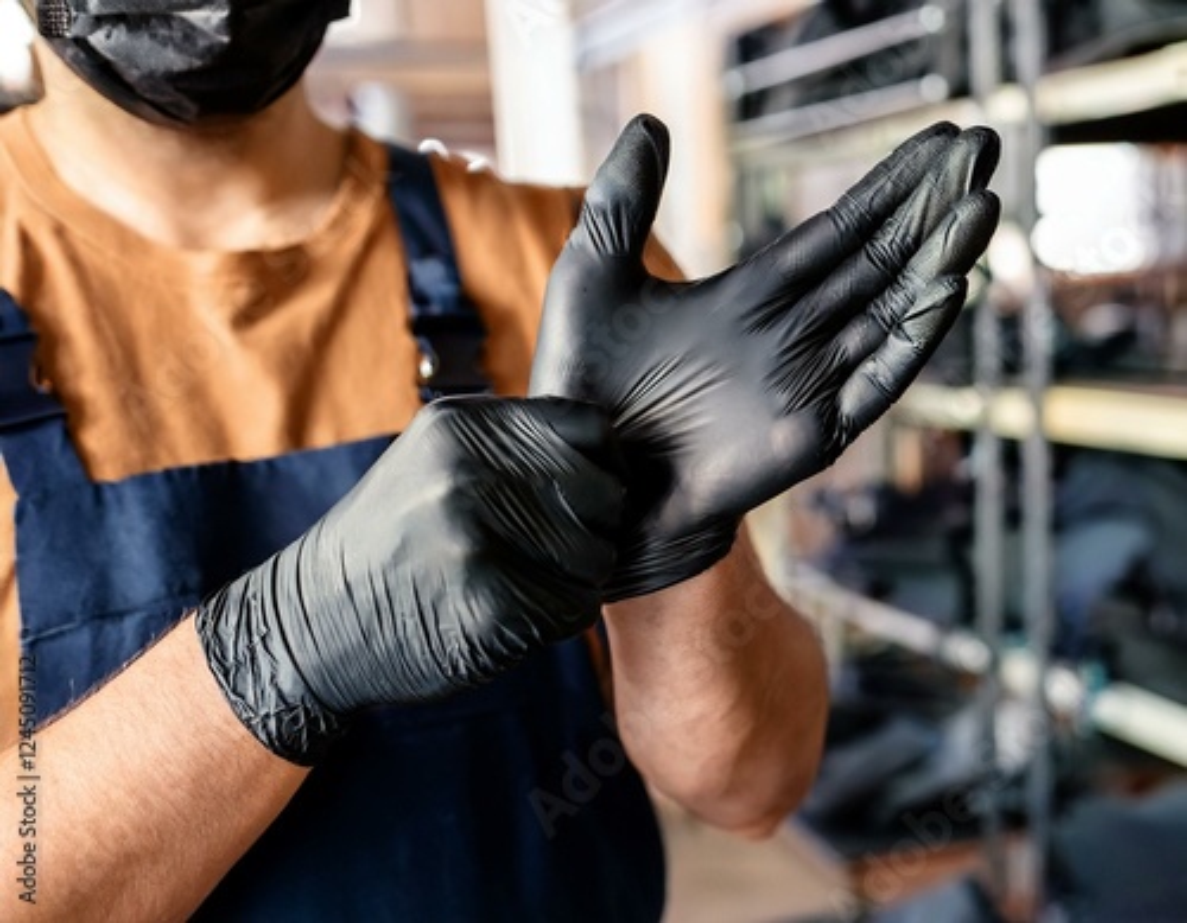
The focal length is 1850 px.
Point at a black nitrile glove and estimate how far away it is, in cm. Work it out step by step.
Location: (753, 335)
Opposite edges: (620, 435), (995, 160)
Span in the image = √((995 - 620)² + (435 - 160)²) = 465 px
True span ≈ 17.0 cm
Depth = focal length × true span / span in the image = 1850 × 17.0 / 465 = 67.6 cm
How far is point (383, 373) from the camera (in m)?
0.795
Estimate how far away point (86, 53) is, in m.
0.724
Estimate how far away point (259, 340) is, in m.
0.772
